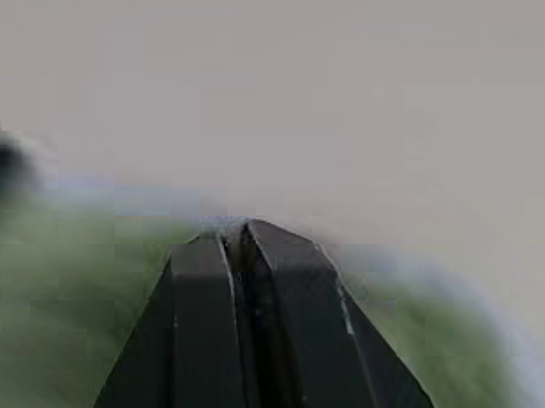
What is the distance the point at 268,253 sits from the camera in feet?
0.270

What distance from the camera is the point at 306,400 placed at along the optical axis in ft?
0.207

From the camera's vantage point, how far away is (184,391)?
64mm

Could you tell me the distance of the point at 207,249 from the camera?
9.0cm

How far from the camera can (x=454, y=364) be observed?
0.312 ft

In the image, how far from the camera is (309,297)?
0.245 feet

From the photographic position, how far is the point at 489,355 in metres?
0.097

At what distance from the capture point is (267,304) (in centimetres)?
7.5
